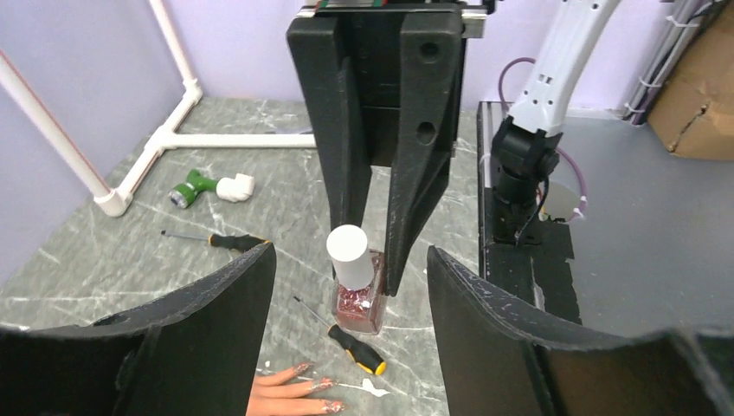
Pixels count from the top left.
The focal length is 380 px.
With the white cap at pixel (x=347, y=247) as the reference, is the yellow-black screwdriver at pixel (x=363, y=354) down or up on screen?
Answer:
down
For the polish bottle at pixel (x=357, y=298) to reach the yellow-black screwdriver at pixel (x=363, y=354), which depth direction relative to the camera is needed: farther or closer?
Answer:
farther
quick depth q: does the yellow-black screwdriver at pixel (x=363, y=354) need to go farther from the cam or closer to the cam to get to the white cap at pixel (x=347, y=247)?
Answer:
closer
